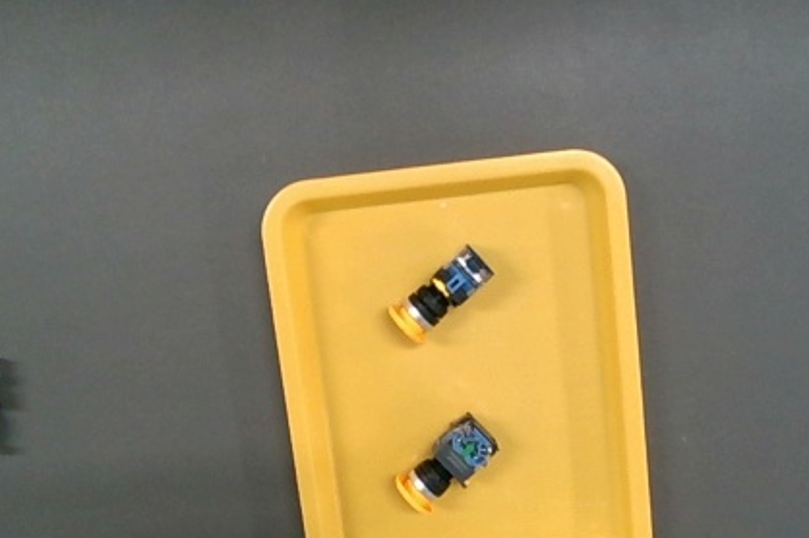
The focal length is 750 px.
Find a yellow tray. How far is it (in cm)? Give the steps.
Position in the image: (539, 357)
Edge pixels: (287, 399), (638, 363)
Size in the image = sqrt((638 - 287)**2 + (399 - 363)**2) = 353 px
Real size ~ 26.4 cm
Depth = focal length * real size / size in the image = 750 * 26.4 / 353 = 56.1 cm
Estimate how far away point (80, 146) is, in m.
0.576
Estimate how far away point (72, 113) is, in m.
0.573
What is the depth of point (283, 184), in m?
0.574
